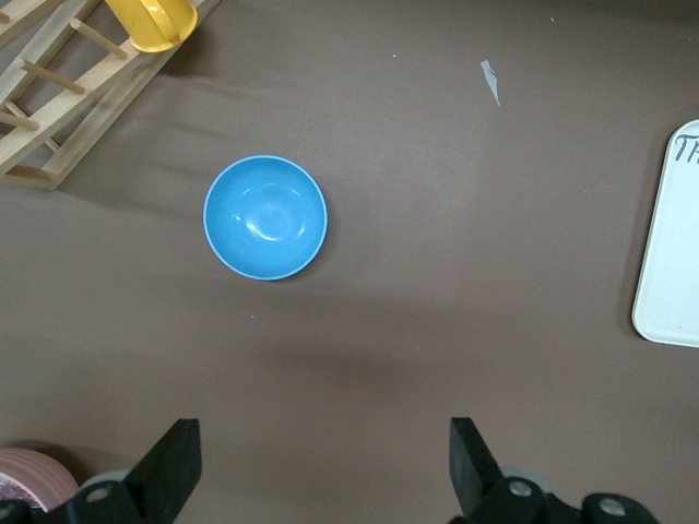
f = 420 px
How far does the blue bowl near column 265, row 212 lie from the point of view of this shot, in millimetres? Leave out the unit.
498

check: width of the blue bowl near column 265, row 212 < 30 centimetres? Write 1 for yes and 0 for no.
1

